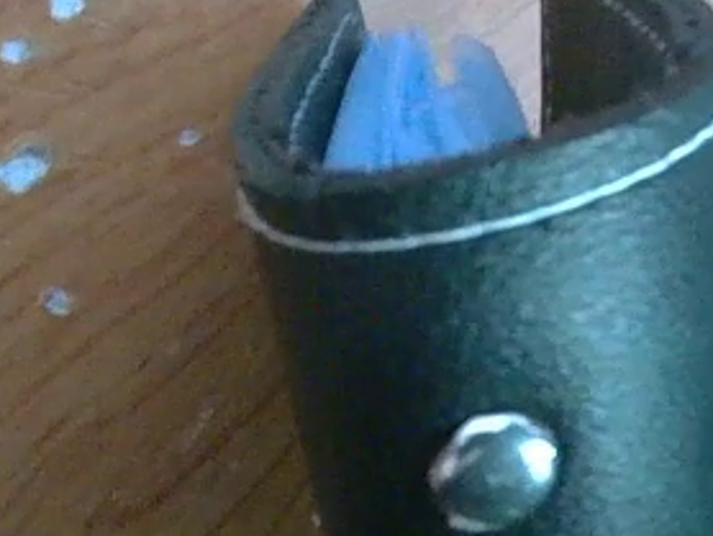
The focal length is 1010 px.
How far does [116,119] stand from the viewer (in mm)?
96

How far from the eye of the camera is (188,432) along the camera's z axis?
104mm

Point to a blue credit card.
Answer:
(424, 103)

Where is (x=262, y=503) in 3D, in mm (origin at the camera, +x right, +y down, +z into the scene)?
(-10, 26, 112)

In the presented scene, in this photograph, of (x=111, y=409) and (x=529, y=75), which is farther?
(x=529, y=75)

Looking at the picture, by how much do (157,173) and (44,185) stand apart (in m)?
0.011

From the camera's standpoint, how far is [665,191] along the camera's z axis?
5.5 cm

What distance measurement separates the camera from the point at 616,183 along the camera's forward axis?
0.053 m

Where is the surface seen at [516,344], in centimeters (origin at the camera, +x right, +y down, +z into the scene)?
(0.9, 0.4, 5.6)

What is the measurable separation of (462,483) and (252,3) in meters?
0.063

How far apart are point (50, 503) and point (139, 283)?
0.021 metres

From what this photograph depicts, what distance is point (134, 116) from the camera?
9.7 cm

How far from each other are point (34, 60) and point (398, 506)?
0.168ft

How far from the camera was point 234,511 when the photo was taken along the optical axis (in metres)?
0.109

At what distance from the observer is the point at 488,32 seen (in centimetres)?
13.3

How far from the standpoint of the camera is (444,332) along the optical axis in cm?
5.6

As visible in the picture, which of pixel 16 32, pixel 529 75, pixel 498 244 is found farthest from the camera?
pixel 529 75

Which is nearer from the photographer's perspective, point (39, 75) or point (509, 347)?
point (509, 347)
